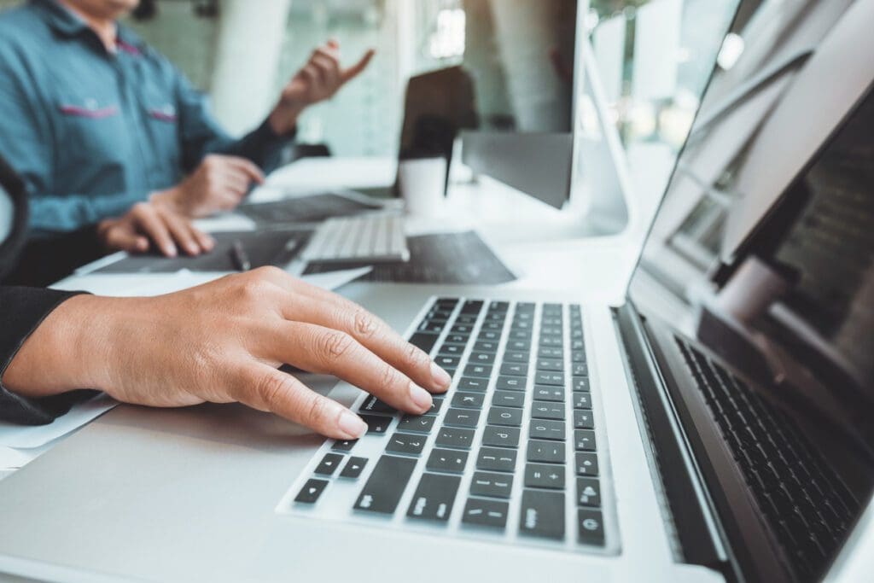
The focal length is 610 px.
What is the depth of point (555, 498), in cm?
23.5
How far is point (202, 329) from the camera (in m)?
0.30
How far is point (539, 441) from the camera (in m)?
0.26
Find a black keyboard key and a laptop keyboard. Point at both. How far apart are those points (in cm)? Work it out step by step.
Black keyboard key: pixel (386, 484), depth ≈ 24.2 cm
Laptop keyboard: pixel (480, 437), depth ≈ 26.6 cm
Difference in the image plane ≈ 4.2 cm
Depth difference = 26.6 - 24.2 = 2.4 cm
Straight-line distance = √(difference in the image plane² + depth difference²) = √(4.2² + 2.4²) = 4.8 cm
